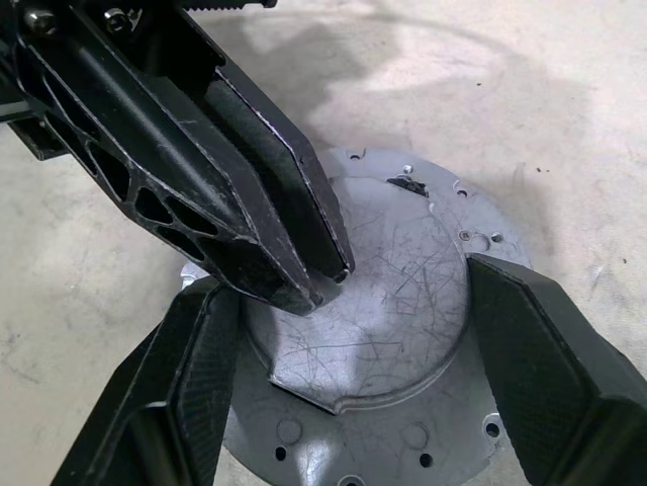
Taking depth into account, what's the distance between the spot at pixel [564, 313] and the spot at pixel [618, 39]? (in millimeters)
Approx. 187 mm.
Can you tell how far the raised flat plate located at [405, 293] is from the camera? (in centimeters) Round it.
Approx. 10 cm.
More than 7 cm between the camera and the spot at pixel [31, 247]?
Yep.
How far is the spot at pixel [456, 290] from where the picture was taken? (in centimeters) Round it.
Approx. 10 cm.
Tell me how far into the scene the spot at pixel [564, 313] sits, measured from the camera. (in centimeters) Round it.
Approx. 7 cm.
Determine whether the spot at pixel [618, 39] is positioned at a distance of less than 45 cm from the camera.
Yep.
